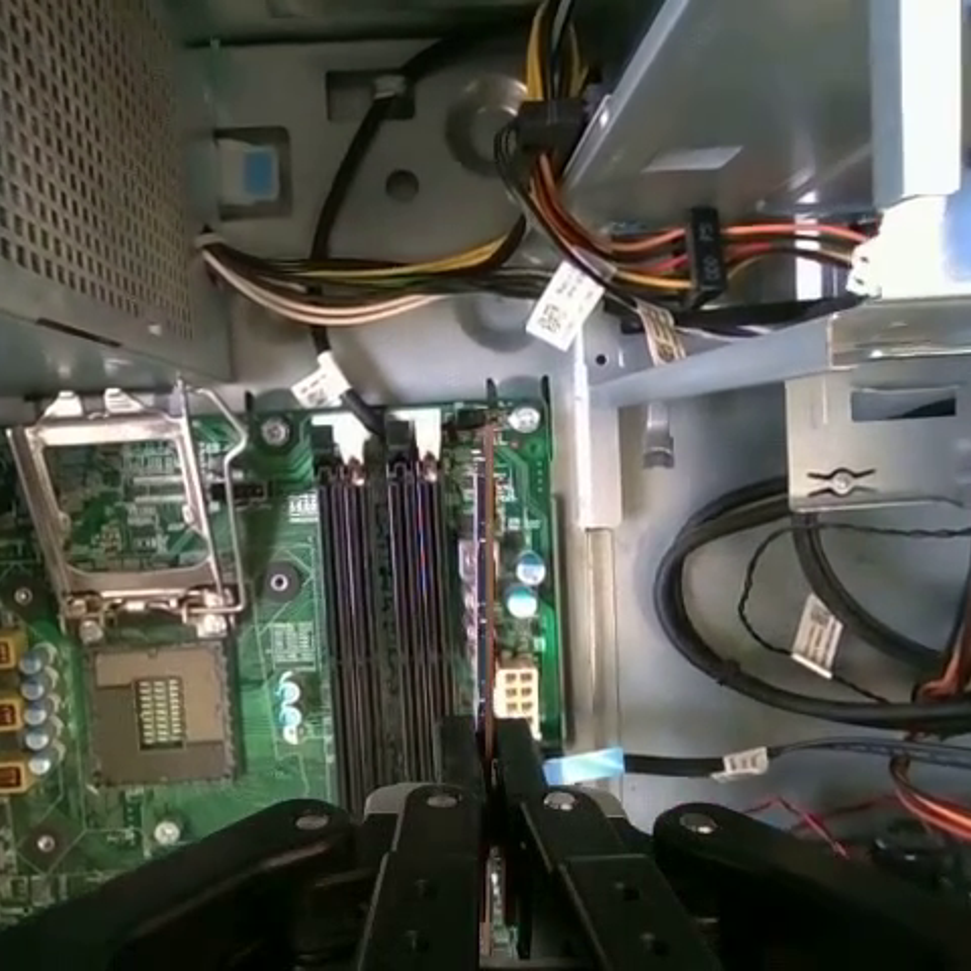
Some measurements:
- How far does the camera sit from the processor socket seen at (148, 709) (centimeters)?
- I'd estimate 23.3cm.
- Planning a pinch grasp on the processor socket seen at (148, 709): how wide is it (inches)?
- Probably around 1.6in.
